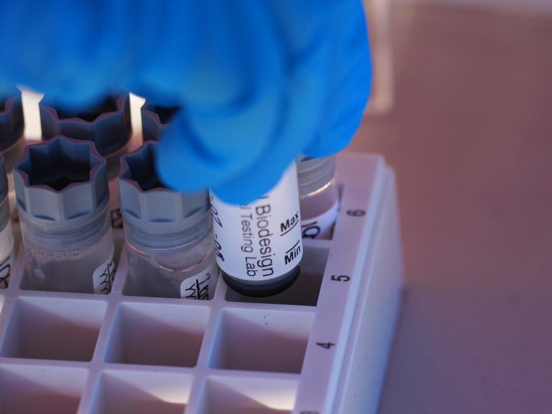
Identify whichever of the spot at (495, 195) and the sample vial at (165, 232) lies farther from the camera. Reply in plain English. The farther one is the spot at (495, 195).
Checking: how far is the white label on vial at (259, 232) from my camera right now? Reply in plain English. 28 cm or so.
What's the camera depth reading for the black vial base at (262, 284)? Reply in plain English. Close to 29 cm.
